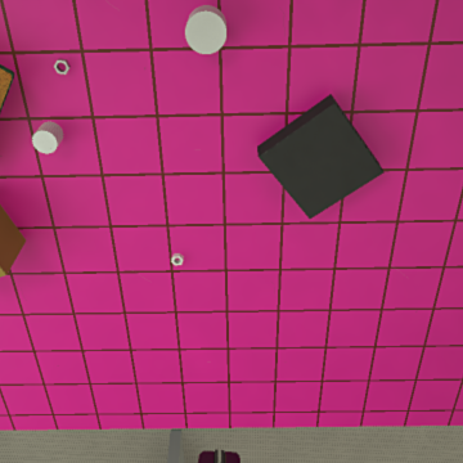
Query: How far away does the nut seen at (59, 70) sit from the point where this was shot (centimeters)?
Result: Approximately 39.2 centimeters.
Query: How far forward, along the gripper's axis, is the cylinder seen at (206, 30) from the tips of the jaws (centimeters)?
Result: Approx. 29.4 centimeters.
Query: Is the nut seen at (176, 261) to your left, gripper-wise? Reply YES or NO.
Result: YES
